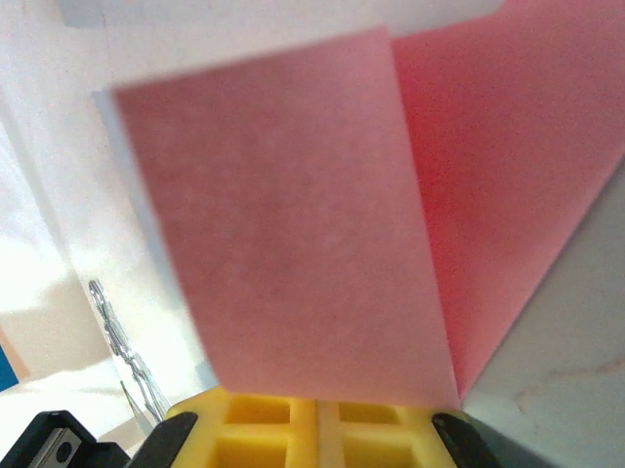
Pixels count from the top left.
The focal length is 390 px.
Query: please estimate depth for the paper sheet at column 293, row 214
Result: Looks like 6.0 centimeters.
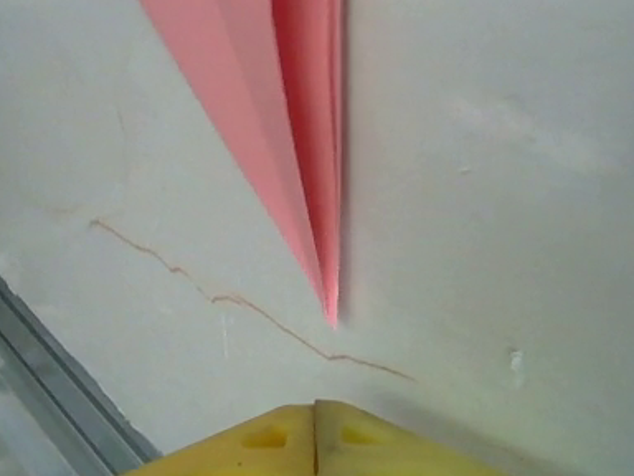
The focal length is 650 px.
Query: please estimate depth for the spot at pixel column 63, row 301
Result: Looks like 19.4 centimeters.
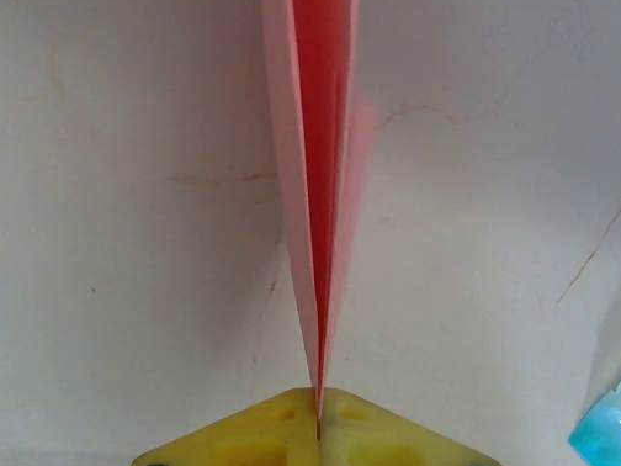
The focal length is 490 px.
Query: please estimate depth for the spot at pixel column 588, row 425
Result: Looks like 20.5 centimeters.
